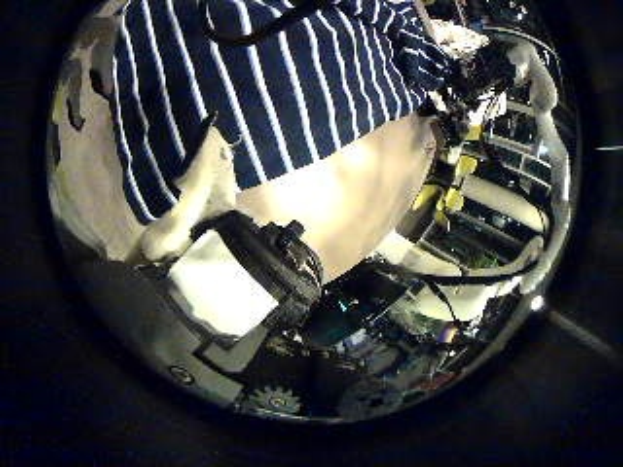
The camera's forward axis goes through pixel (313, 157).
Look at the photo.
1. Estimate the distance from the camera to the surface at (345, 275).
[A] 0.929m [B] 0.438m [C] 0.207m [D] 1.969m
B
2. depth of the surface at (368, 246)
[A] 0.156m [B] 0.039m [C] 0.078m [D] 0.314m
D
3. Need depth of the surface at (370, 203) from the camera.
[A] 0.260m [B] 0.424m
A
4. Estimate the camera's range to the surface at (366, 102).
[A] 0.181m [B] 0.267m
A
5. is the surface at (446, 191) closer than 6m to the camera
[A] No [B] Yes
B
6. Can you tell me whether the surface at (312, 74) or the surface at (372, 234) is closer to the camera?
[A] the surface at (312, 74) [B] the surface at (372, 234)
A
